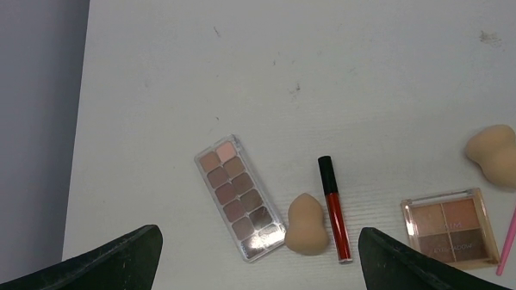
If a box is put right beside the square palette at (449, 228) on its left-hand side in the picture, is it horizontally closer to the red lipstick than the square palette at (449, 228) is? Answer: yes
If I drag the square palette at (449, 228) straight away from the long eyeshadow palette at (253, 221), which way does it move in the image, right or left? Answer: right
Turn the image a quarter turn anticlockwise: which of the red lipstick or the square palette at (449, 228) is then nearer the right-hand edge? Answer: the square palette
